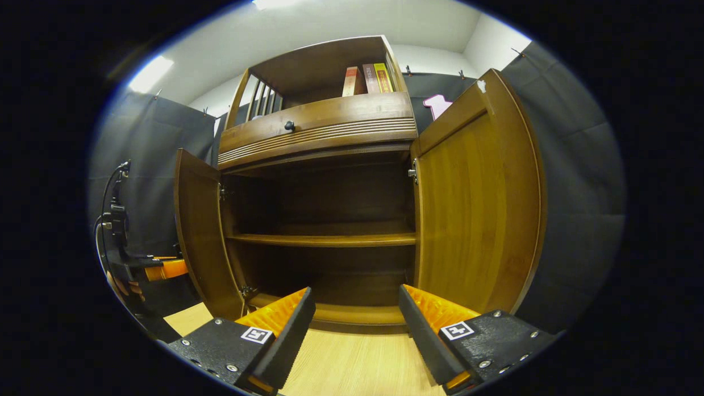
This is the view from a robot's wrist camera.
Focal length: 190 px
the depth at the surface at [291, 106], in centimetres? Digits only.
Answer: 85.2
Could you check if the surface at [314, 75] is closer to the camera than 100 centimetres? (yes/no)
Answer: Yes.
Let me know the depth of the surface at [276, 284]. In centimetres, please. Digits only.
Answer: 66.6
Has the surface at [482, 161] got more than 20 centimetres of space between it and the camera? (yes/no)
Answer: No.
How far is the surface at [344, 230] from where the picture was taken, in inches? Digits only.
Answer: 21.2
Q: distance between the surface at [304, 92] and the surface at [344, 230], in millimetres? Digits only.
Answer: 876
